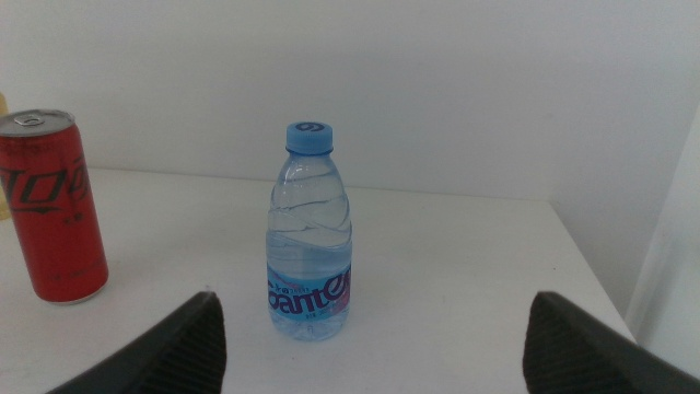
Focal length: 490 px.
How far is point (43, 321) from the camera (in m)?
0.385
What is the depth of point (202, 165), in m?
0.669
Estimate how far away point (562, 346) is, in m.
0.099
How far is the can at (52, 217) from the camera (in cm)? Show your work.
True size: about 15.3 cm
Opposite edges: (30, 110), (70, 301)
Size in pixels = sqrt((70 - 30)^2 + (301 - 110)^2) = 195 px
Depth = focal length * true size / size in pixels = 490 * 15.3 / 195 = 38.4 cm
